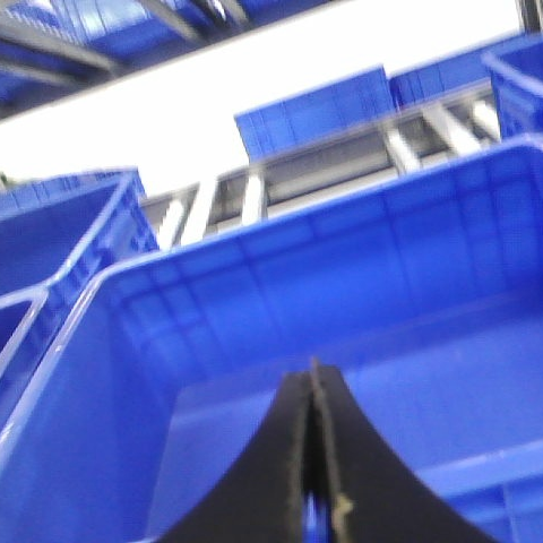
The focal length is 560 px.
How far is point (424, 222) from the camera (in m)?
0.516
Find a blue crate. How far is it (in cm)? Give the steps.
Pixel: (273, 129)
Edge pixels: (242, 139), (389, 90)
Apparent size = sqrt((389 - 242)^2 + (139 - 90)^2) = 155 px
Real size: about 41.7 cm
Depth = focal length * real size / apparent size = 560 * 41.7 / 155 = 150.7 cm
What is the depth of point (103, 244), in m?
0.662
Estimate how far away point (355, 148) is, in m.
1.178
